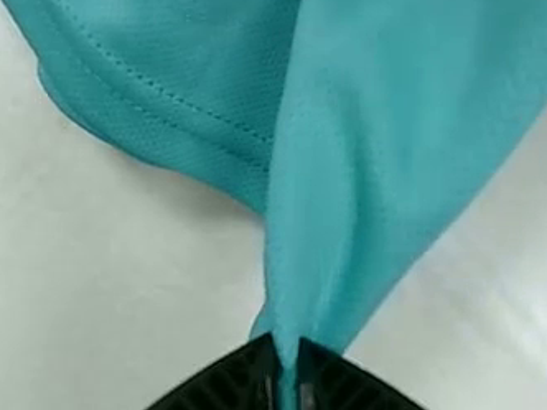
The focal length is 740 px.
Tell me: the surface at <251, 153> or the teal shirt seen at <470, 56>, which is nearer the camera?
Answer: The teal shirt seen at <470, 56>, it seems.
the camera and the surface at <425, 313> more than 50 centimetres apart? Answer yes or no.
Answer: No.
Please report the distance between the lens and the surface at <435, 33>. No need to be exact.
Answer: About 16 centimetres.
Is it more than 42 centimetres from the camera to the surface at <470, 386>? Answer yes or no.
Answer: No.
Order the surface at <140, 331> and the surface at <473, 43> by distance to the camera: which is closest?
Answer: The surface at <473, 43> is closer to the camera.
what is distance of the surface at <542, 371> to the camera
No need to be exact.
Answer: 19 centimetres.
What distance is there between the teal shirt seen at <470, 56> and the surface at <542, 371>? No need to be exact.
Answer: Roughly 9 centimetres.
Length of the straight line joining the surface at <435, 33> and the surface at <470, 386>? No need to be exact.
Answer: It's about 10 centimetres.
